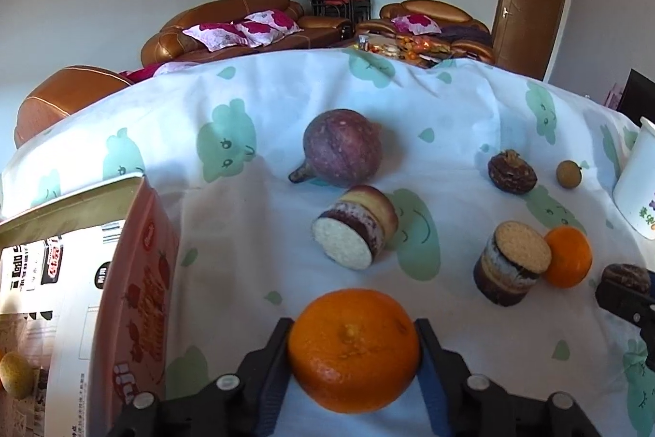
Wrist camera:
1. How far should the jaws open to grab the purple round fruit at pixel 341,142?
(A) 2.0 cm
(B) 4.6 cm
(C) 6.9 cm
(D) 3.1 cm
B
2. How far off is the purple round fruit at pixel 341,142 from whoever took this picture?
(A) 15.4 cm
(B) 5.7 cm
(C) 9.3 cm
A
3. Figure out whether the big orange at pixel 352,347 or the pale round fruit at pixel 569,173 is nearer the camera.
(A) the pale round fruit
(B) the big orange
B
